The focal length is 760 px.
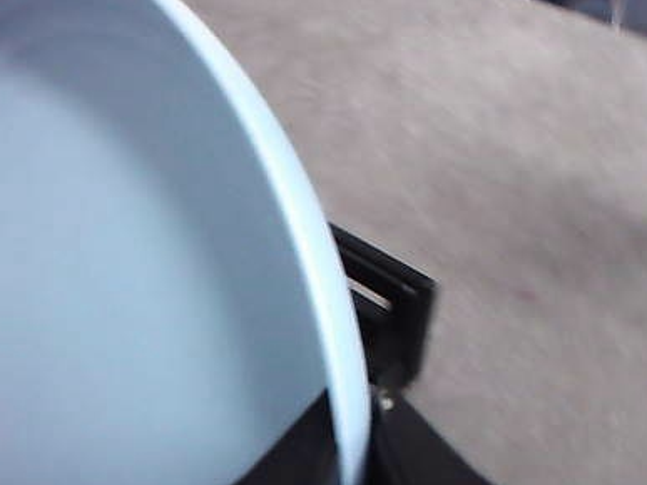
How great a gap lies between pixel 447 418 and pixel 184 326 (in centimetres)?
31.8

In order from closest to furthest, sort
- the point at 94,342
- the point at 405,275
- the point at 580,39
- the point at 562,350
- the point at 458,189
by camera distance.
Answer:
the point at 94,342, the point at 405,275, the point at 562,350, the point at 458,189, the point at 580,39

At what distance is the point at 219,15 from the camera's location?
85.9cm

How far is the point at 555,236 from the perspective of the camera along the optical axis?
59.3 cm

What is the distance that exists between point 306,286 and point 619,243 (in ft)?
1.76

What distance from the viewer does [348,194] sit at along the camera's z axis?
621mm

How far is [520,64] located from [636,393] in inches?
17.48

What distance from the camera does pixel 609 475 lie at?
1.407 feet

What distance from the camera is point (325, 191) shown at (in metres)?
0.62

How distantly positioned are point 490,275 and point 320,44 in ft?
1.24

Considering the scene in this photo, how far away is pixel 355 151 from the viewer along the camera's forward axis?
2.195 ft

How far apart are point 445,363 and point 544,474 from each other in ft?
0.30

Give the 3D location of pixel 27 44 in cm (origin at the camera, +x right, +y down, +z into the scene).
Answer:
(-6.9, -4.7, 18.4)

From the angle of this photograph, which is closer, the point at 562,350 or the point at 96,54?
the point at 96,54

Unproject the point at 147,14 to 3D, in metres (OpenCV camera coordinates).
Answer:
(-0.033, -0.044, 0.148)

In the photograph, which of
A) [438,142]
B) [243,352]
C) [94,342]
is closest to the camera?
[243,352]

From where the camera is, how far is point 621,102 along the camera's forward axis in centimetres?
76.2

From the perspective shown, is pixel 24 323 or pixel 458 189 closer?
pixel 24 323

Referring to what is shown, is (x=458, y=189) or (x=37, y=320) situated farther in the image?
(x=458, y=189)

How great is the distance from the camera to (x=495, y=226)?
1.968ft

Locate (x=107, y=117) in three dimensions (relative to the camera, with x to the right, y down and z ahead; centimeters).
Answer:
(-4.9, -2.8, 17.5)

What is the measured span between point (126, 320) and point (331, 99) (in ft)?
1.91

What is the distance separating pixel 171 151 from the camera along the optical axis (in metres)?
0.16
